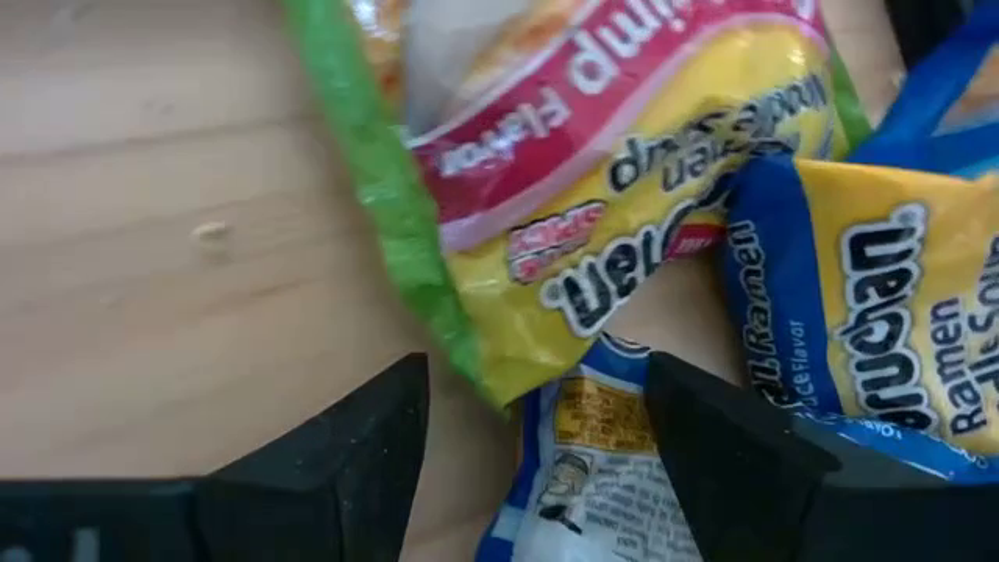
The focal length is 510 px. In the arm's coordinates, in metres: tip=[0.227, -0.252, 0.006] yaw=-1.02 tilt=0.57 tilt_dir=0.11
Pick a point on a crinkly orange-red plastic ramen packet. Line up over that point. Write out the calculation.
Crinkly orange-red plastic ramen packet: pixel (584, 110)
Where the gripper would land: (544, 370)
Gap right in the image ≈ -0.002 m
Gap up in the image ≈ 0.047 m
Image right, in the arm's axes = (cos(yaw), sin(yaw)) = (cos(-1.02), sin(-1.02)) = (0.523, -0.852)
Image up, in the arm's axes = (-sin(yaw), cos(yaw)) = (0.852, 0.523)
Move = gap right * image right + gap up * image up = -0.002 * (0.523, -0.852) + 0.047 * (0.852, 0.523) = (0.039, 0.026) m
New position = tip + move = (0.227, -0.252) + (0.039, 0.026) = (0.266, -0.226) m
Distance to move = sqrt(0.039^2 + 0.026^2) = 0.047 m
Lined up already (within 0.02 m)? 0.047 >= 0.02, so no
